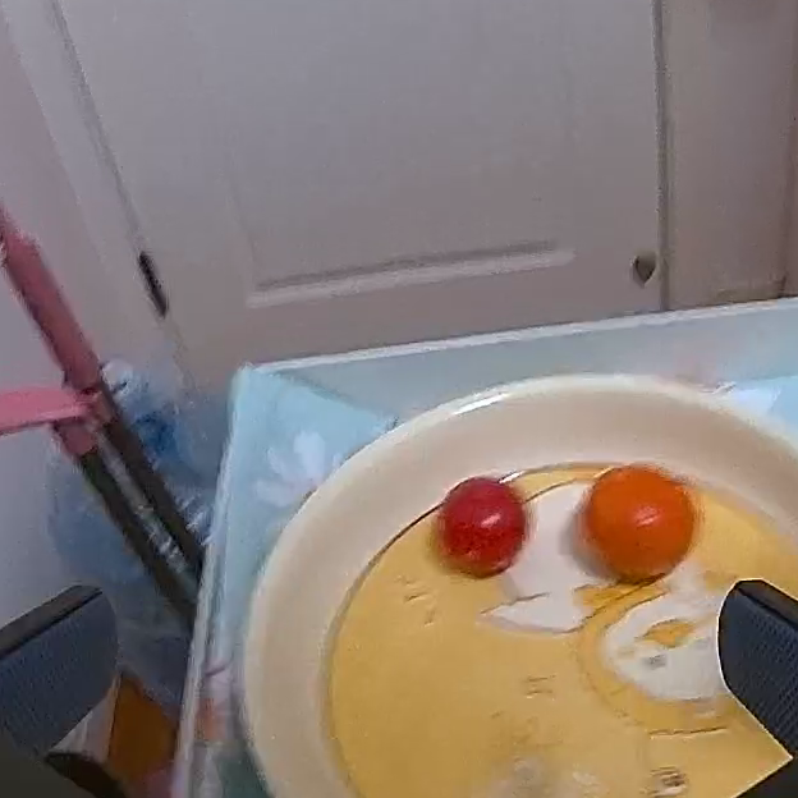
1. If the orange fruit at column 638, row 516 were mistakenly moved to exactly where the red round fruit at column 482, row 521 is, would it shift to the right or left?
left
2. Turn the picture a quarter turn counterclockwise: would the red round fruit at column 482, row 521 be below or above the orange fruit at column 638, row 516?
below
